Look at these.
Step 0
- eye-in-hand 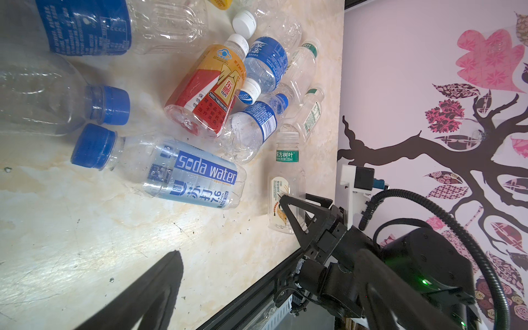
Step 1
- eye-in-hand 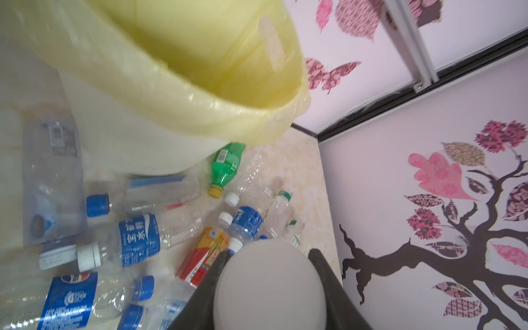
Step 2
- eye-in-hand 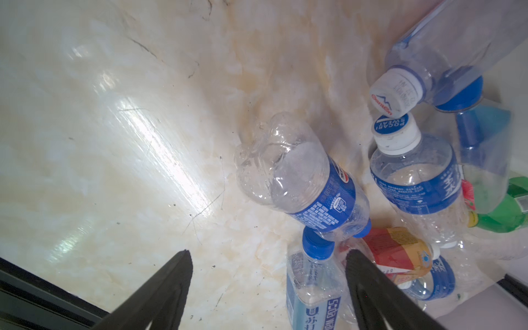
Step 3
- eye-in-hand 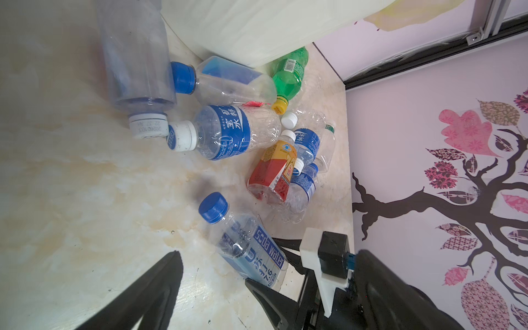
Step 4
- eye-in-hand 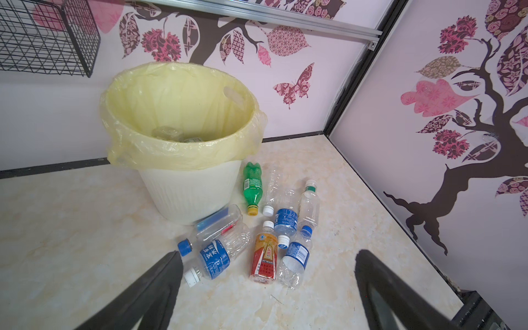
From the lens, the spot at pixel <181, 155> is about 279 mm away.
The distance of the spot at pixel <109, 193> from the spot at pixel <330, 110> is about 901 mm.
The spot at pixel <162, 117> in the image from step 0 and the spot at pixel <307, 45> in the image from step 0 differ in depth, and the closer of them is the spot at pixel <162, 117> in the image from step 0.
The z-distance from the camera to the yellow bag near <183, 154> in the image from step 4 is 278 mm.
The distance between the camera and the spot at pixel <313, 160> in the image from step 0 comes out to 512 mm.
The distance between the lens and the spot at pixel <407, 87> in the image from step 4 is 640 mm.
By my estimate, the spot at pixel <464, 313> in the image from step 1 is 474 mm from the camera.
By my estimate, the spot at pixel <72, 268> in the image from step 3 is 153 mm from the camera.
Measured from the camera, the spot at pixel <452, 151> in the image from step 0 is 506 mm away.
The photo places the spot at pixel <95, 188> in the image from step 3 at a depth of 168 mm.
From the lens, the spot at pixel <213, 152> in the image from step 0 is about 268 mm away.
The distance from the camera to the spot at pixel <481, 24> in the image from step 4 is 477 mm.
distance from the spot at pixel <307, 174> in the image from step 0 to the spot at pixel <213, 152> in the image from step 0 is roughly 294 mm
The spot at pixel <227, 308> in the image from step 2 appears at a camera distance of 252 mm.
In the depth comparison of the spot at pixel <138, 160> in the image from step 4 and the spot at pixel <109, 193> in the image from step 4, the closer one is the spot at pixel <138, 160> in the image from step 4.
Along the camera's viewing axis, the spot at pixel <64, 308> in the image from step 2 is 180 mm out.
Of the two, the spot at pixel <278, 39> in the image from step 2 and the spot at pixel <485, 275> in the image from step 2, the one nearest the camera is the spot at pixel <278, 39> in the image from step 2.
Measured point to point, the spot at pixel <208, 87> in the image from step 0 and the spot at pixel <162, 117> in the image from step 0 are 68 mm apart.
